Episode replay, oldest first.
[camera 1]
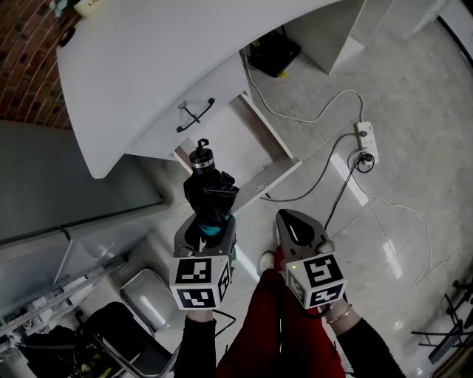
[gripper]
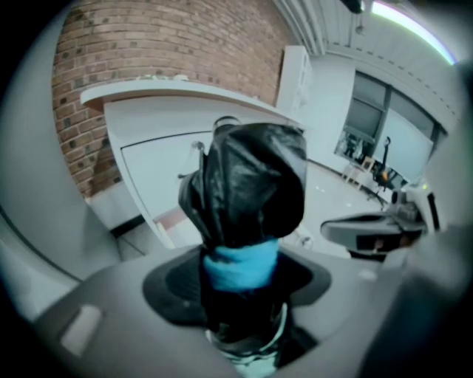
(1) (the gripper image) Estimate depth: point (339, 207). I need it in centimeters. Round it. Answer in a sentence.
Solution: I'd estimate 113 centimetres.
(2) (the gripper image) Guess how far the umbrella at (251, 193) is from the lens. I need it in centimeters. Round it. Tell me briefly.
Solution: Around 6 centimetres.
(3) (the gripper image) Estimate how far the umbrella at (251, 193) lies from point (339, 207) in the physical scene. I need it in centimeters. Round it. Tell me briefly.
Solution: approx 169 centimetres
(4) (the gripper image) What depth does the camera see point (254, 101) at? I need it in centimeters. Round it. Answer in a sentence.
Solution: It's 24 centimetres away.
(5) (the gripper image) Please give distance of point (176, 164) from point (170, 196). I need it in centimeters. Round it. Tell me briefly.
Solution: Around 8 centimetres, point to point.
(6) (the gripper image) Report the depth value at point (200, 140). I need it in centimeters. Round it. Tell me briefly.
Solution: Around 25 centimetres.
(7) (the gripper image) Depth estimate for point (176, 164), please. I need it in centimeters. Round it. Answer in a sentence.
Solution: Point (176, 164) sits about 23 centimetres away.
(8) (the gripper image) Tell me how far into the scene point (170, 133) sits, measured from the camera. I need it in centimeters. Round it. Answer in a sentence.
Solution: Its depth is about 19 centimetres.
